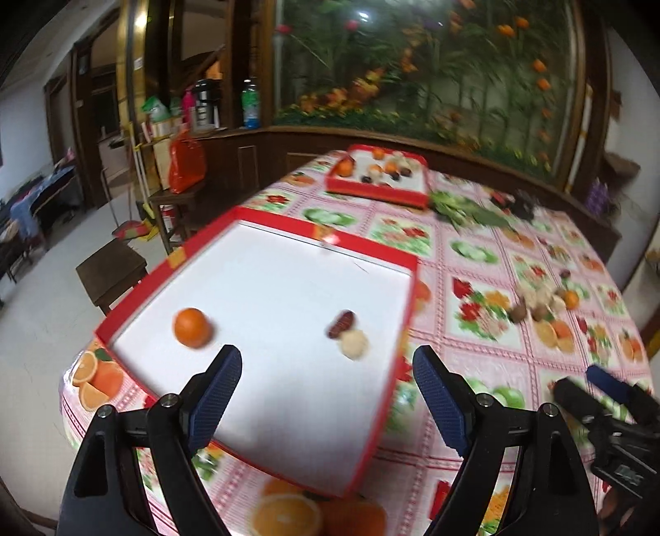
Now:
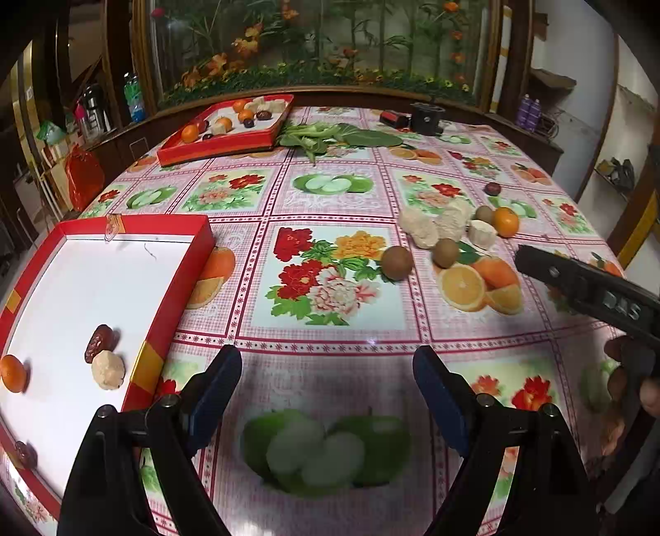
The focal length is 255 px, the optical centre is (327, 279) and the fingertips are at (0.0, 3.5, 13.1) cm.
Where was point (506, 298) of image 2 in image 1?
[566, 344]
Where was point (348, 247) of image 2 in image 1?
[491, 298]
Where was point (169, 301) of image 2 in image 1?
[411, 308]
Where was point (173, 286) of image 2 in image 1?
[409, 300]
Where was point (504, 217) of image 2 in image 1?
[570, 295]
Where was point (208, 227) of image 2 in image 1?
[417, 265]
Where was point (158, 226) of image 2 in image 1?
[371, 251]
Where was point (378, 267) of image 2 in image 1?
[506, 313]
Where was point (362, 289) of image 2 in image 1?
[501, 324]
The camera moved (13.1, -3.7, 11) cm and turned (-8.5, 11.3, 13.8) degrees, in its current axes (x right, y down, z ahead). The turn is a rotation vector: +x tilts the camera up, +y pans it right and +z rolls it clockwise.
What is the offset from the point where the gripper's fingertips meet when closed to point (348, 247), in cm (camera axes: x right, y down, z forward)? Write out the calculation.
In image 1: (491, 298)
Lens distortion: too large to triangulate
Estimated depth ≈ 20.1 cm
Right of the camera = (x − centre x) × depth ÷ focal length = (348 − 327) × 20.1 ÷ 255 = 1.7 cm
Down from the camera = (y − centre y) × depth ÷ focal length = (247 − 279) × 20.1 ÷ 255 = -2.5 cm
Offset = (right, down, depth) − fingertips = (1.7, -2.5, 20.1) − (0.0, 3.5, 13.1) = (1.7, -6.0, 7.0) cm
Between the fingers? no
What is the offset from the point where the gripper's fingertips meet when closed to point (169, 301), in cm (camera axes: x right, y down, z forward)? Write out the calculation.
In image 1: (411, 308)
Lens distortion: too large to triangulate
Estimated depth ≈ 13.6 cm
Right of the camera ≈ -9.8 cm
Down from the camera ≈ 1.4 cm
Offset = (right, down, depth) − fingertips = (-9.8, 1.4, 13.6) − (0.0, 3.5, 13.1) = (-9.8, -2.1, 0.5) cm
Between the fingers? no
